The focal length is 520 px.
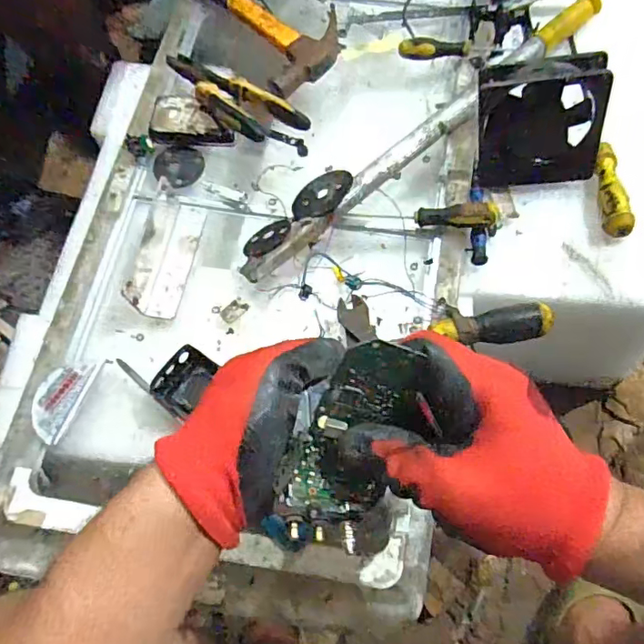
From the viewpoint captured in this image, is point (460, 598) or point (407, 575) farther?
point (460, 598)

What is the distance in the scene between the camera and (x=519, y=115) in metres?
0.517

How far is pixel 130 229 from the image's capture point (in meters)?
0.591

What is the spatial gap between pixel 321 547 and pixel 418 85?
53.4cm

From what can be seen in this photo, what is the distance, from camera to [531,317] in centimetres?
47.4

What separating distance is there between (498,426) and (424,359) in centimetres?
4.5

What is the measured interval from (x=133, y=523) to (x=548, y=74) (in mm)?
508

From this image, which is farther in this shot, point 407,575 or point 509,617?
point 509,617

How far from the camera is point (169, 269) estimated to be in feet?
1.819

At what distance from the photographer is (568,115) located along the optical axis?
1.688ft

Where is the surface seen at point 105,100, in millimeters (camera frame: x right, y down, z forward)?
(-261, -267, 672)

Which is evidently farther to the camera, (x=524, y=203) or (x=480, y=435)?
(x=524, y=203)

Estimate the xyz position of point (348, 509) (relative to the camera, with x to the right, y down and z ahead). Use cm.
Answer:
(1.5, 10.1, 27.5)

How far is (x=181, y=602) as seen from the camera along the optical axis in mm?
257

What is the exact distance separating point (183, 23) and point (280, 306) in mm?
421

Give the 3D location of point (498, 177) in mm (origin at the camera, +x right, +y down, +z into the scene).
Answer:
(192, -155, 560)

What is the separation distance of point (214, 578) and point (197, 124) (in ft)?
1.533

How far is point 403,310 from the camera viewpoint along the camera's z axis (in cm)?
52.1

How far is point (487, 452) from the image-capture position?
22.6cm

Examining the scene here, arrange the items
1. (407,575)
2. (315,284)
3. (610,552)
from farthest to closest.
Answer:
(315,284)
(407,575)
(610,552)

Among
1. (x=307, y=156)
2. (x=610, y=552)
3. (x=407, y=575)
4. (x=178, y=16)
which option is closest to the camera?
(x=610, y=552)

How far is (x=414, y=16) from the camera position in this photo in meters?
0.665

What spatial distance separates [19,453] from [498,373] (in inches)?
18.20
